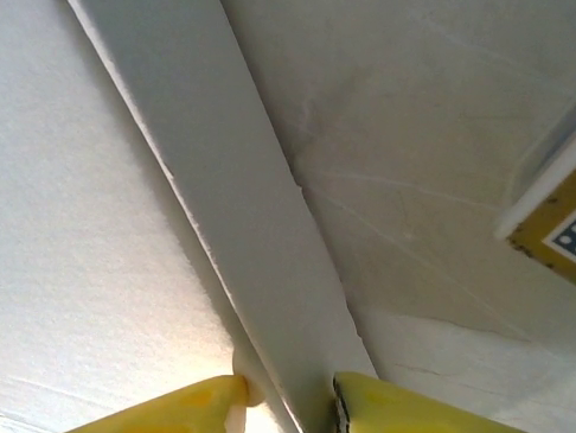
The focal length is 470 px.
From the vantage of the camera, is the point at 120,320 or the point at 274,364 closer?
the point at 274,364

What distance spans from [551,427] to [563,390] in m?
0.012

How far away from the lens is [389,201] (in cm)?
8.5

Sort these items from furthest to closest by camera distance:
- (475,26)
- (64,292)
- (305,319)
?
(64,292), (305,319), (475,26)

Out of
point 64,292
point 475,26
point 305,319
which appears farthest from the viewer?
point 64,292

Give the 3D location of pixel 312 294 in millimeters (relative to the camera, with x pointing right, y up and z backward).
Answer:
(5, -16, -93)

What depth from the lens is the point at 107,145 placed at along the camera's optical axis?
72mm

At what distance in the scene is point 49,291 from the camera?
0.115 metres

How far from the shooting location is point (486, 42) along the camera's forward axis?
6.4 centimetres

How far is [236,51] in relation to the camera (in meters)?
0.081

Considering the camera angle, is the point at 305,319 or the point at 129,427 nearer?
the point at 129,427

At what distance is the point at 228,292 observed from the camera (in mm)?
76

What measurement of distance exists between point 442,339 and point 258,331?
0.041 metres

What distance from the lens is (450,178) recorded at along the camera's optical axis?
0.077m

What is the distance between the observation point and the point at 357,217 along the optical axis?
91 millimetres

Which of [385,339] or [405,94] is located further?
[385,339]

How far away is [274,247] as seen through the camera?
0.085 metres

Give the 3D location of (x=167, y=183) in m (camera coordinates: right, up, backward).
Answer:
(-0.018, 0.005, -0.069)

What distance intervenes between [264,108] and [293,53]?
0.46 inches

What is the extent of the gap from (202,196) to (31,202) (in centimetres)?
4.6

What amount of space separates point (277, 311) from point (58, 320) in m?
0.071

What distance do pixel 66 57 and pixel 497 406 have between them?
10.5cm

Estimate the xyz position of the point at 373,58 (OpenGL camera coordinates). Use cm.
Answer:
(1.3, 2.4, -7.3)
